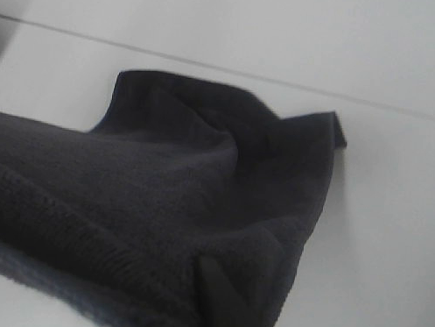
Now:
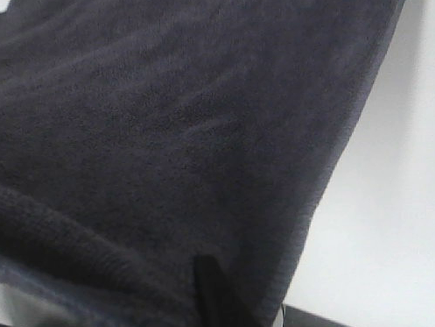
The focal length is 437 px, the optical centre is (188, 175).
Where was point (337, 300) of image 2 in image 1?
out of view
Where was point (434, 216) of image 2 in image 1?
out of view
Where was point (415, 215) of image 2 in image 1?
out of view
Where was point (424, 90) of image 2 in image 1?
out of view
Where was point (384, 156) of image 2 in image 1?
out of view
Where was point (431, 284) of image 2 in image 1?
out of view
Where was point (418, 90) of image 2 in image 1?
out of view
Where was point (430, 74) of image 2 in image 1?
out of view
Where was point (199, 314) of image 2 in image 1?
on the gripper
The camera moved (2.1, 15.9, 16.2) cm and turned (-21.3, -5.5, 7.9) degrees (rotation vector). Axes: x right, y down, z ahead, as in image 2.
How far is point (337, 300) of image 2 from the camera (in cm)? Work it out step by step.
In image 1: out of view, so can't triangulate
Depth by eye ≈ 34.2 cm
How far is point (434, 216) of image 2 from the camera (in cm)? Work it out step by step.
In image 1: out of view, so can't triangulate
Depth by eye ≈ 31.9 cm
